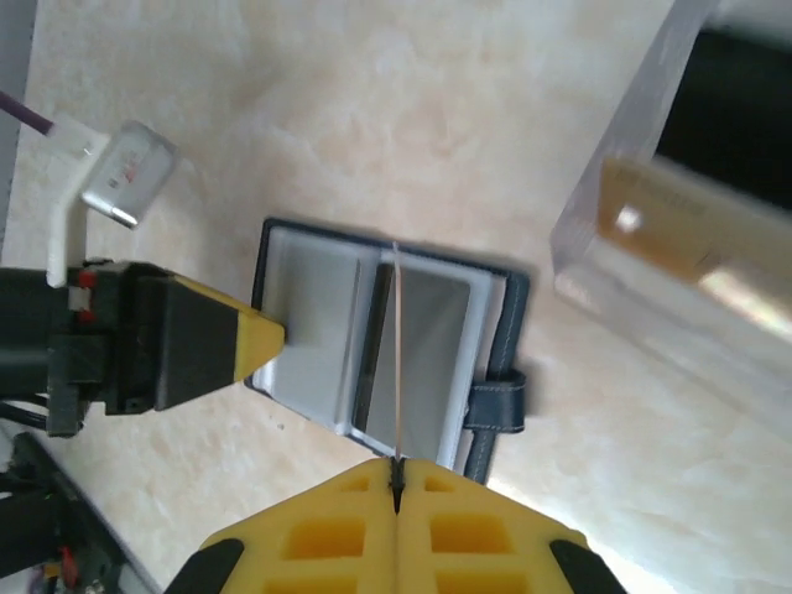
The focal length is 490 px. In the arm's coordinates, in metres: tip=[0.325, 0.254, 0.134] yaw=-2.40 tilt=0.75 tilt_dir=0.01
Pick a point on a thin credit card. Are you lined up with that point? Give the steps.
Thin credit card: pixel (434, 353)
Spot straight below the gripper: (570, 395)
Gap right in the image ~ -0.054 m
Gap up in the image ~ 0.015 m
Image right, in the arm's axes = (cos(yaw), sin(yaw)) = (cos(-2.40), sin(-2.40)) = (-0.737, -0.675)
Image up, in the arm's axes = (-sin(yaw), cos(yaw)) = (0.675, -0.737)
Move = gap right * image right + gap up * image up = -0.054 * (-0.737, -0.675) + 0.015 * (0.675, -0.737) = (0.050, 0.025) m
Goal = tip + move = (0.325, 0.254) + (0.050, 0.025) = (0.375, 0.279) m
Distance to move = sqrt(0.050**2 + 0.025**2) = 0.056 m
Lined up (within 0.02 m)? 0.056 >= 0.02, so no
